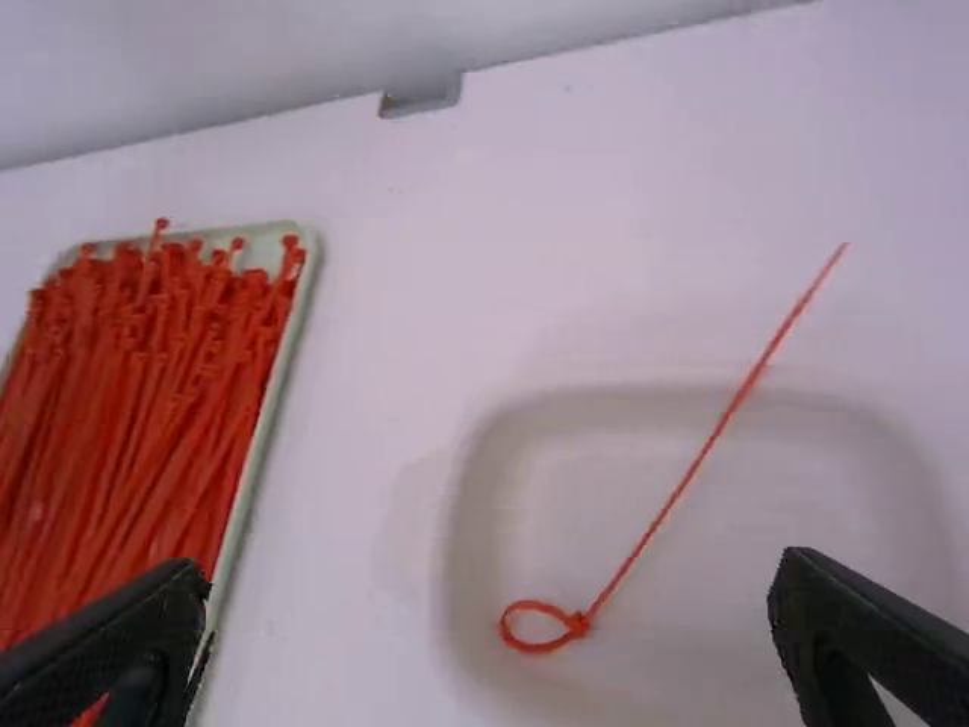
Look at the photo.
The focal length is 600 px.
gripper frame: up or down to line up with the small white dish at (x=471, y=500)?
Down
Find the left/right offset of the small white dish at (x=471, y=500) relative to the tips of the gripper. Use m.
Left 0.008 meters
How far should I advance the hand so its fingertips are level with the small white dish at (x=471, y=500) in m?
0.139 meters
